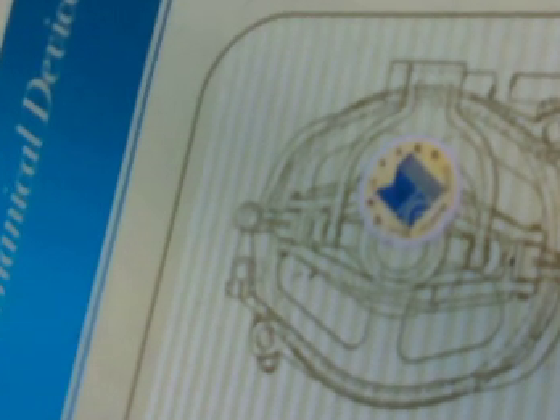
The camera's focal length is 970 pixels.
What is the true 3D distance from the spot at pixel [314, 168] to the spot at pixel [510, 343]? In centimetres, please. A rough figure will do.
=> Roughly 4 centimetres
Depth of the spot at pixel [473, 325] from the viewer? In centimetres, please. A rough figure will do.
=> Roughly 14 centimetres
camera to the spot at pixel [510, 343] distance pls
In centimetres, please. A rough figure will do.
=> Roughly 13 centimetres
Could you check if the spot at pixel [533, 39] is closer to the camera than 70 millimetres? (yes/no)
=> No
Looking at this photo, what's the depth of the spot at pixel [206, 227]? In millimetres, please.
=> Roughly 168 millimetres
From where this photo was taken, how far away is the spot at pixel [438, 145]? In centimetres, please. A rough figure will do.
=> Roughly 15 centimetres
